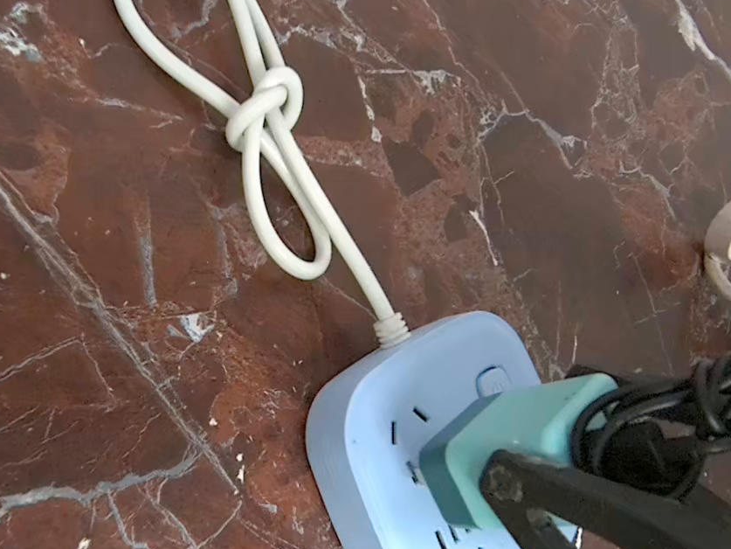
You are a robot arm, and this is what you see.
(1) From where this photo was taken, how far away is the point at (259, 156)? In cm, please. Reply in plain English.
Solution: Seen from the camera, the point at (259, 156) lies at a depth of 21.9 cm.
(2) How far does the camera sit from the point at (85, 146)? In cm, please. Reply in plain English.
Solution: From the viewpoint of this photo, the point at (85, 146) is 19.3 cm away.
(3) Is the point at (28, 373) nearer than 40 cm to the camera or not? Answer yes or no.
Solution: Yes
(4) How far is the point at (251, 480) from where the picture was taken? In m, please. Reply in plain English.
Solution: The camera sees the point at (251, 480) at a depth of 0.200 m.
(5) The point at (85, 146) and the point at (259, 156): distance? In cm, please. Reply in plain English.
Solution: distance from the point at (85, 146) to the point at (259, 156) is roughly 6.2 cm
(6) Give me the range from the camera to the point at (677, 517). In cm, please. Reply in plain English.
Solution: The distance between the lens and the point at (677, 517) is 13.6 cm.
